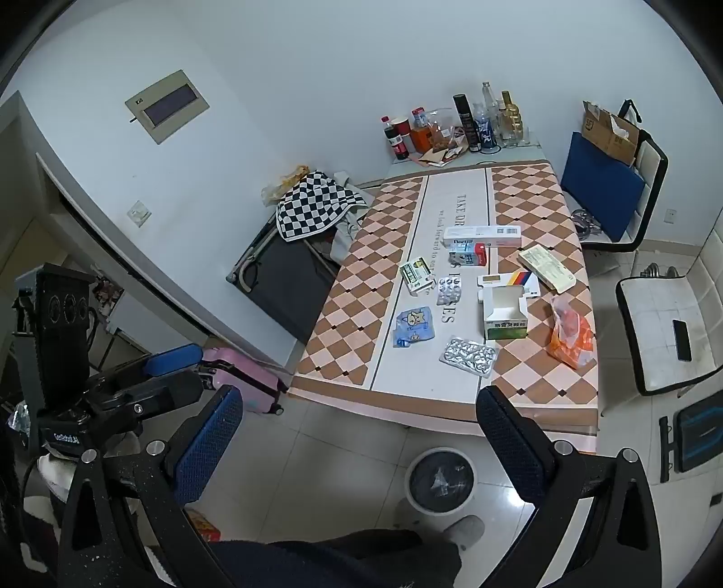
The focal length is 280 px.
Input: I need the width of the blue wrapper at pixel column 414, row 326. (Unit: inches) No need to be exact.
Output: ~3 in
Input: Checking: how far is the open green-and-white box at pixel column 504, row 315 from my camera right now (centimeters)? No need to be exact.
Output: ~47 cm
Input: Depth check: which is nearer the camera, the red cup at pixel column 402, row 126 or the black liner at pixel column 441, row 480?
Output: The black liner
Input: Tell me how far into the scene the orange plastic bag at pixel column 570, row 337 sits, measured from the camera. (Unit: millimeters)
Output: ~413 mm
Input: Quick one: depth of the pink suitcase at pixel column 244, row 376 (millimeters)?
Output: ~1310 mm
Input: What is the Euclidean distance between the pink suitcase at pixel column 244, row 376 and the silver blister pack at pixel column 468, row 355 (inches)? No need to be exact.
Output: ~46 in
